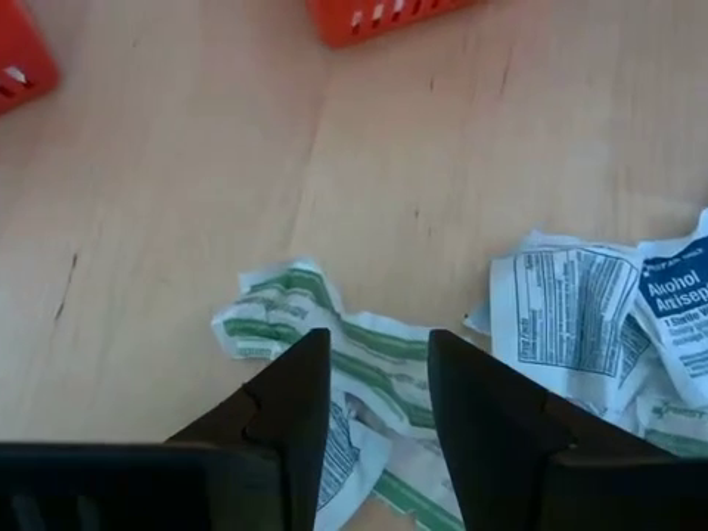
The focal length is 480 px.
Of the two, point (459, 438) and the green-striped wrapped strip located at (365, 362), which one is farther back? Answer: green-striped wrapped strip located at (365, 362)
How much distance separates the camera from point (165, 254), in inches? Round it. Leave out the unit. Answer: 6
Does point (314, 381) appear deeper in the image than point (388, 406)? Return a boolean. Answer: false
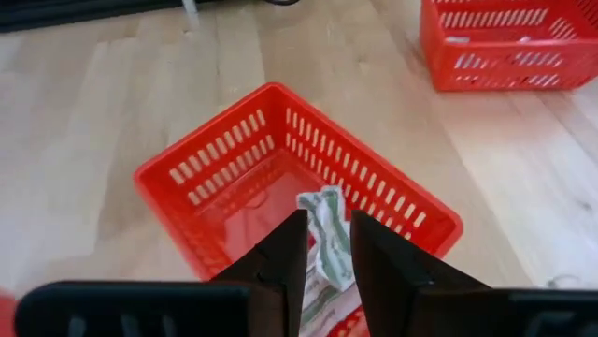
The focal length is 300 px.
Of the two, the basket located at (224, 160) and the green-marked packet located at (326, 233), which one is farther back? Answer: basket
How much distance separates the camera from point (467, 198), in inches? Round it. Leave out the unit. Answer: 9
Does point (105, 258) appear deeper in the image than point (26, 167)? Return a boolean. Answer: false
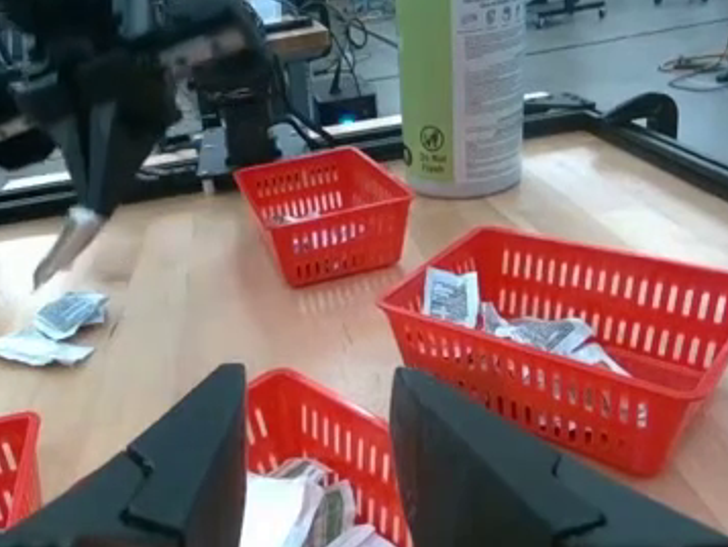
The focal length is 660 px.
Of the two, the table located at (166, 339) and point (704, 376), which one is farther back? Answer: table located at (166, 339)
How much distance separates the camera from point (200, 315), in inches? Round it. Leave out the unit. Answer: 19
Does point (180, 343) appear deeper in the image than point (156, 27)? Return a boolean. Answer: true
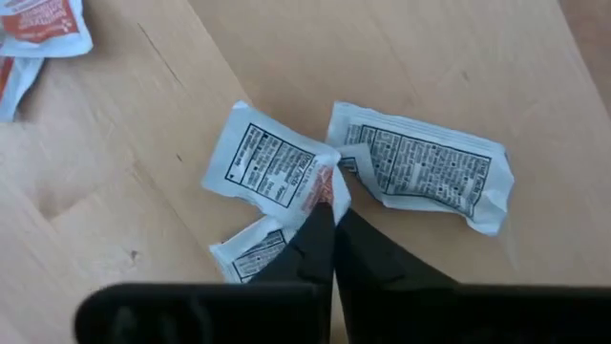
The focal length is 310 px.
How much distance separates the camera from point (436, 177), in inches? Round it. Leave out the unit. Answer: 4
